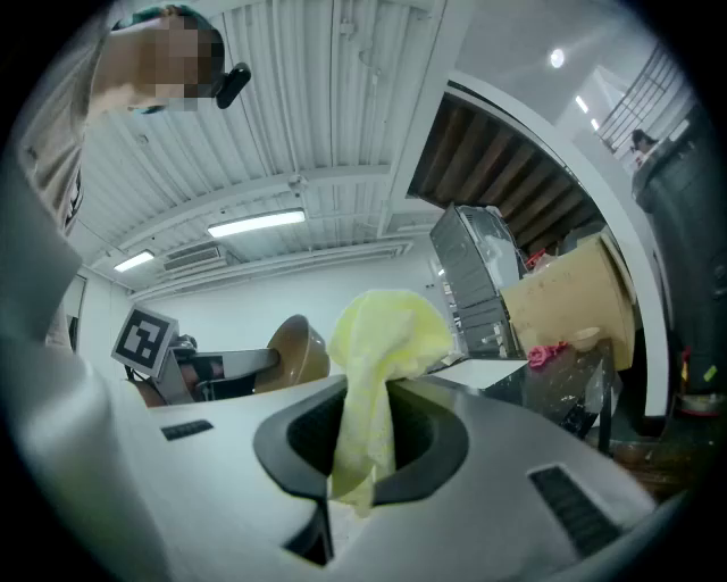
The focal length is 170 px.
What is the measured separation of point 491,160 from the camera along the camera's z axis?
1236 millimetres

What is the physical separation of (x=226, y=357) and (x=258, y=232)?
8.908 ft

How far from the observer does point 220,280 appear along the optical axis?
2.620 m

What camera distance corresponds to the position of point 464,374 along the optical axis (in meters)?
0.656

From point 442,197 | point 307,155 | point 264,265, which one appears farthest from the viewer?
point 264,265

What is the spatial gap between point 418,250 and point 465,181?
172.8cm

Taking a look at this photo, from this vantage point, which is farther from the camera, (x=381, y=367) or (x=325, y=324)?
(x=325, y=324)

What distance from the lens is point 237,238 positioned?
2.222 metres

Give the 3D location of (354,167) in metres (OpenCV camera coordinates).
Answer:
(-0.105, -1.300, 1.645)

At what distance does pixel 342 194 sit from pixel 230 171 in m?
1.335

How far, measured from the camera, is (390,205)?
204.6 cm

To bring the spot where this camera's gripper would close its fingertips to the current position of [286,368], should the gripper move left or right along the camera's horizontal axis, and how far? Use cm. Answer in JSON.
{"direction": "left", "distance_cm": 9.6}

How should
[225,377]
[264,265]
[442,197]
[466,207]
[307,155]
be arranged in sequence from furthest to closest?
[264,265]
[442,197]
[307,155]
[466,207]
[225,377]

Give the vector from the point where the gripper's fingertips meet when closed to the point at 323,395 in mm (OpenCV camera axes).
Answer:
(-13, 0, -32)

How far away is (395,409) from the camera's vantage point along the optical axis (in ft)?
0.273

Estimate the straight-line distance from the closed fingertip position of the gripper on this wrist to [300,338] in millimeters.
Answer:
136

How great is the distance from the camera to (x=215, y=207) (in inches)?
57.56

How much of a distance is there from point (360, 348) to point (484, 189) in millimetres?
2343

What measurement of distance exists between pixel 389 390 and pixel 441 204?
2.428 m

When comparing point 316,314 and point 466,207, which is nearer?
point 466,207

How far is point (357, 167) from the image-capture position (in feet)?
5.410

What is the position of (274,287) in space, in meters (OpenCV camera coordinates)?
(-1.565, 0.001, 2.768)

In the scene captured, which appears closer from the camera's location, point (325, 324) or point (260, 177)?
point (260, 177)

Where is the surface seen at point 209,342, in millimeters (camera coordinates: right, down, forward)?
(-2713, 977, 2313)

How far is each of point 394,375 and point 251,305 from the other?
321.2 cm

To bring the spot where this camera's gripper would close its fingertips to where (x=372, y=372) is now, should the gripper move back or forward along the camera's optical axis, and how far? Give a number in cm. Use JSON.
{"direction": "back", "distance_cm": 1.9}

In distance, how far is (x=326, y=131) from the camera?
124.4cm
